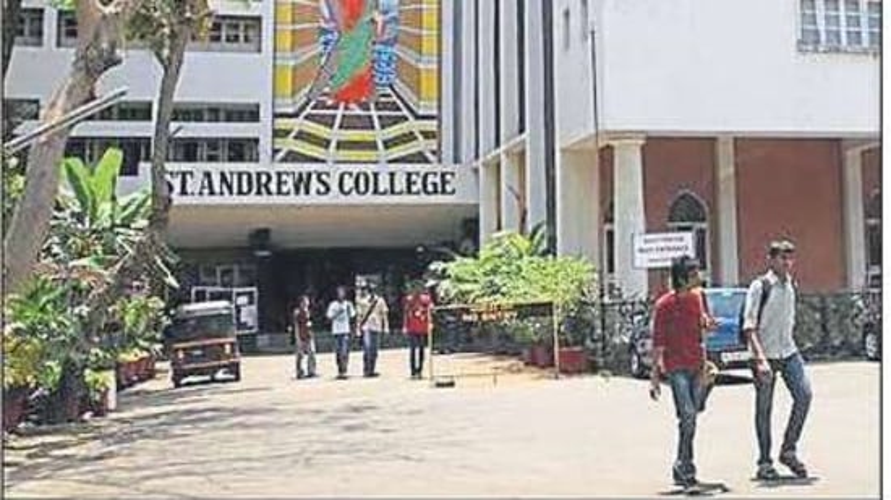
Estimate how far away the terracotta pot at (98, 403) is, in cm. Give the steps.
Edge pixels: (99, 389), (99, 416)
Real size ≈ 34.2 cm
Size in pixels = 416 − 389 = 27 px
Focal length ≈ 1280 px
Distance = focal length × real size / size in pixels = 1280 × 34.2 / 27 = 1621.3 cm
